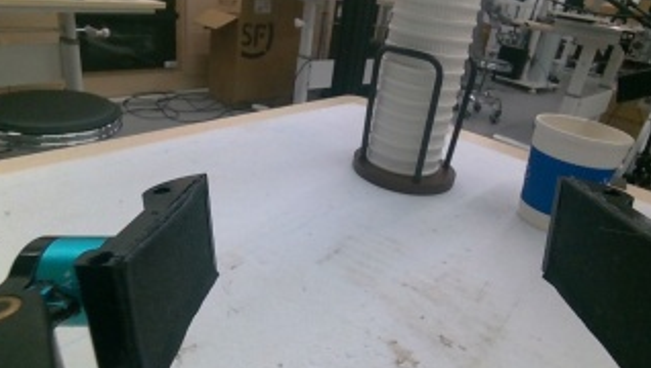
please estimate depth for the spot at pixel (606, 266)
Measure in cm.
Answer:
8.1 cm
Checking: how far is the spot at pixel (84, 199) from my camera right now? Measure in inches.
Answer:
13.4 in
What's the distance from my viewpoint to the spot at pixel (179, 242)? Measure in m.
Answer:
0.087 m
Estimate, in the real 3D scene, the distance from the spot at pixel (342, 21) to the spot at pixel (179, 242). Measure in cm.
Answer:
149.4 cm
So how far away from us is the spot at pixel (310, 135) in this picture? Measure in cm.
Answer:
53.8 cm
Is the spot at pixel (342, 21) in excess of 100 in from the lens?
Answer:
No
